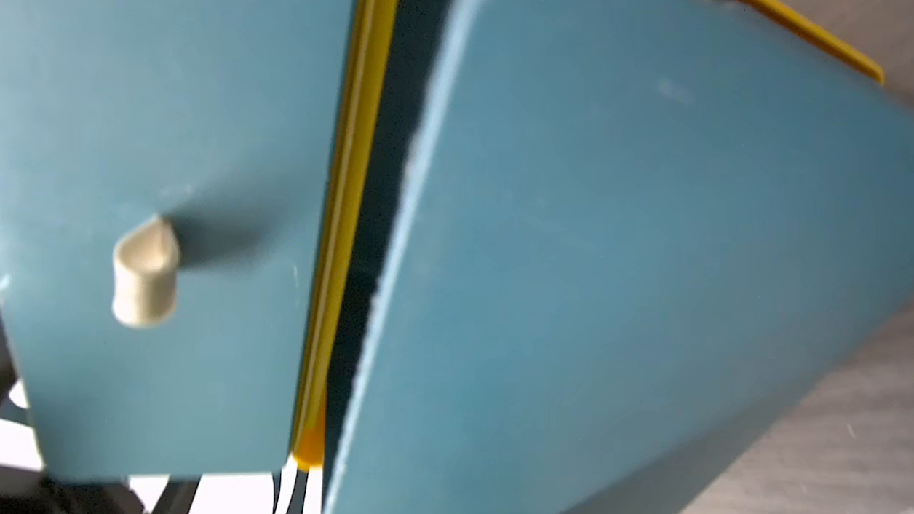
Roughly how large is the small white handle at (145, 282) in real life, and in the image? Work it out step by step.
Actual size ~ 2.2 cm
Opposite edges: (145, 327), (147, 221)
Size in pixels = sqrt((147 - 145)**2 + (327 - 221)**2) = 106 px
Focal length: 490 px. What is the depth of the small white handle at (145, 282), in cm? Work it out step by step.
Distance from the camera = focal length * actual size / size in pixels = 490 * 2.2 / 106 = 10.2 cm
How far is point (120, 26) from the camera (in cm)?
8.9
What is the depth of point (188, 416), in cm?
15.5
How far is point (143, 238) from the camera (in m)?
0.11
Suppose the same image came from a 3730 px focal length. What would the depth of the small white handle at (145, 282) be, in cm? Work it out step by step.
Distance from the camera = focal length * actual size / size in pixels = 3730 * 2.2 / 106 = 77.4 cm
